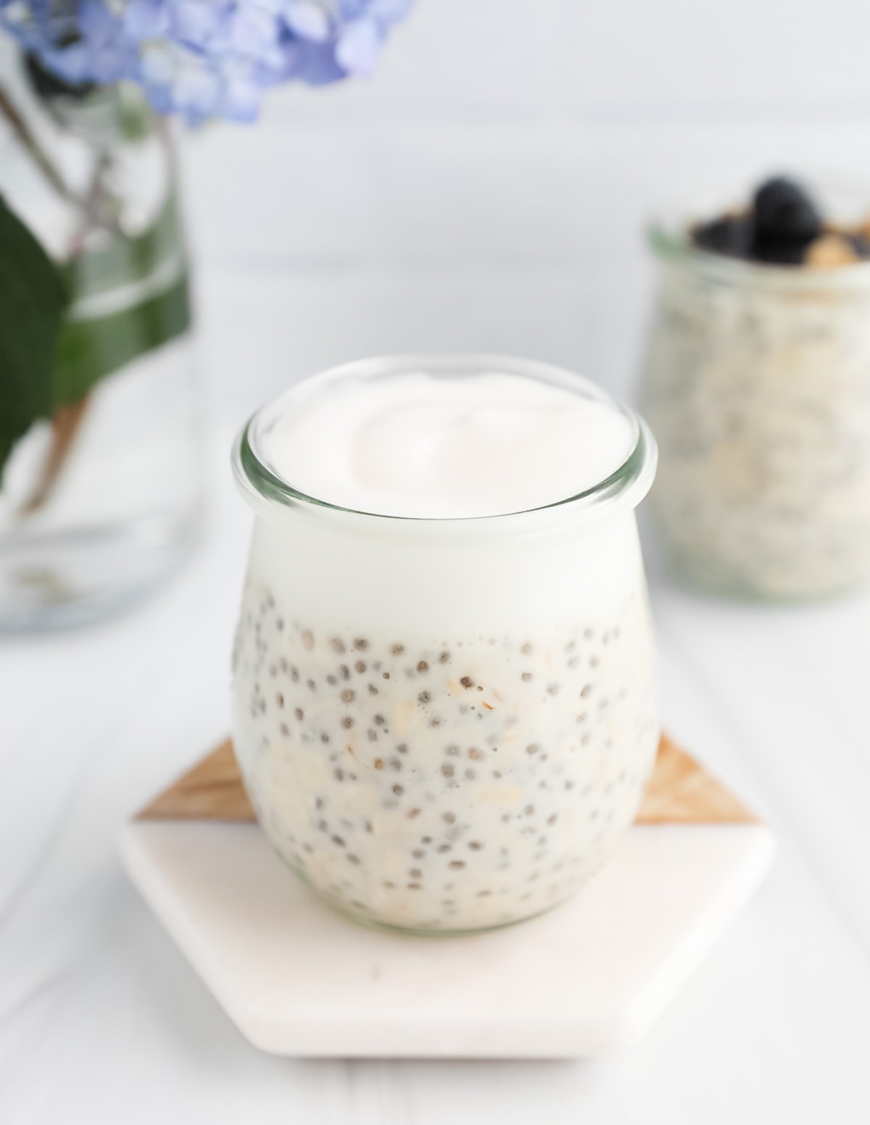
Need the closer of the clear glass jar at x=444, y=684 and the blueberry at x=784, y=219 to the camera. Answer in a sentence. Out of the clear glass jar at x=444, y=684 and the blueberry at x=784, y=219, closest to the camera is the clear glass jar.
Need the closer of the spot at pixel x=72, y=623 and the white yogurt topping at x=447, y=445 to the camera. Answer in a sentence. Out of the spot at pixel x=72, y=623 and the white yogurt topping at x=447, y=445, closest to the camera is the white yogurt topping at x=447, y=445.
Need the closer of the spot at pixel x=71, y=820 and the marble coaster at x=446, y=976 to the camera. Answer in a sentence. Out of the spot at pixel x=71, y=820 and the marble coaster at x=446, y=976, closest to the camera is the marble coaster at x=446, y=976.
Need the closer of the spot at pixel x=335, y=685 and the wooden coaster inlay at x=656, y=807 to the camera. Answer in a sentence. Out of the spot at pixel x=335, y=685 and the wooden coaster inlay at x=656, y=807, closest to the camera is the spot at pixel x=335, y=685.
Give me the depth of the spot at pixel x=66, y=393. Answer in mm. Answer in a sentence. Measured from the camera, the spot at pixel x=66, y=393 is 402 mm away.
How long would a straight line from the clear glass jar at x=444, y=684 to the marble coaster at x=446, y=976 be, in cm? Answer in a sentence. A straight line from the clear glass jar at x=444, y=684 to the marble coaster at x=446, y=976 would be 5.5 cm long.
